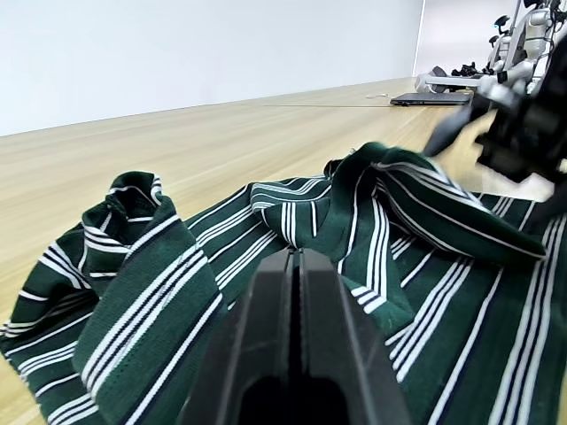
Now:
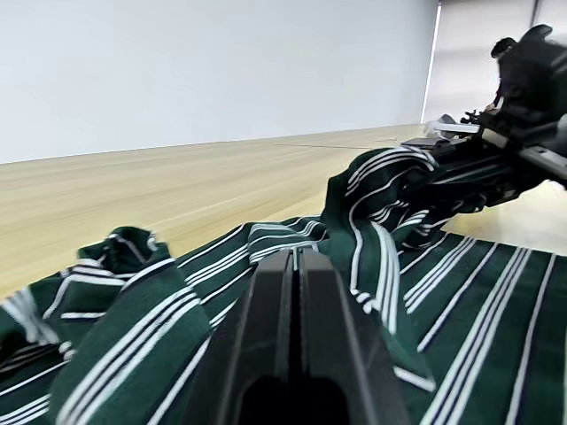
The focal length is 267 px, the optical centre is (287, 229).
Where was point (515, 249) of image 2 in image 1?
[499, 198]
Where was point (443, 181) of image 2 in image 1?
moved
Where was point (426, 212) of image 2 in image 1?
moved
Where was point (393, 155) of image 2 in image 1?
moved
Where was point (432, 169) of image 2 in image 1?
moved
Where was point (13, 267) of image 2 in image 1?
[28, 236]
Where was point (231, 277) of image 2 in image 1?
[238, 234]
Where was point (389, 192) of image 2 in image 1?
moved
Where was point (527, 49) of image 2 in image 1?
out of view
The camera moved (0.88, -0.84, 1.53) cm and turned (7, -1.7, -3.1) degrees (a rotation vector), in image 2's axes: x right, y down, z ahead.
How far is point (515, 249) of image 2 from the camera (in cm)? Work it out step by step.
Same point in image 1: (499, 198)
Lens distortion: small
Without the rotation = (499, 198) rotated by (-7, 1.7, 3.1) degrees = (512, 242)
Disparity in y = 242 - 249 = -7 px, too small to triangulate
Depth ≈ 22.3 cm
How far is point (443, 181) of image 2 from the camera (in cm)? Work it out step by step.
Same point in image 1: it moved, so can't triangulate
Depth ≈ 20.0 cm
